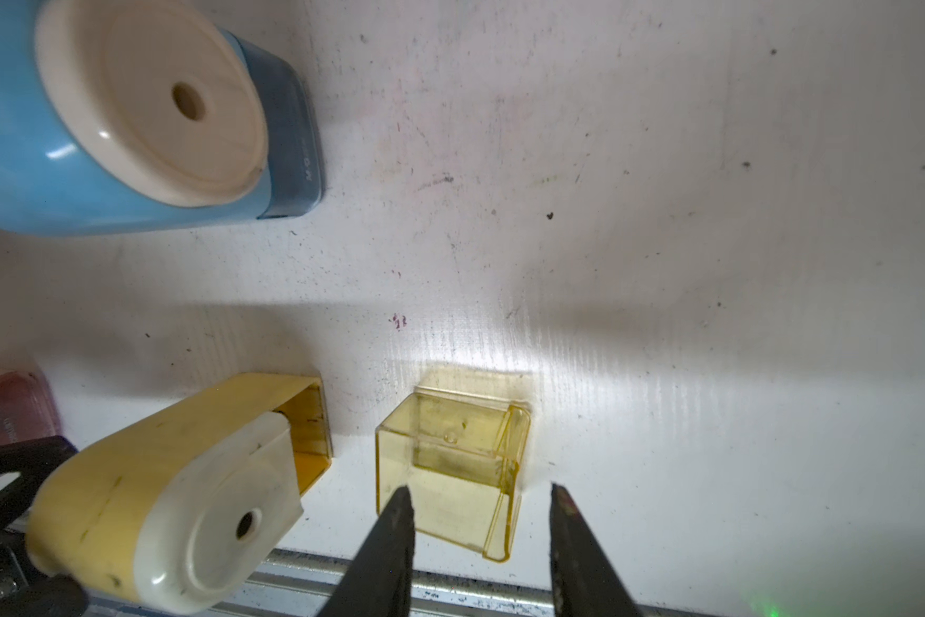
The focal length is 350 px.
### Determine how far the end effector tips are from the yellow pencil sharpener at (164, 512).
9.5cm

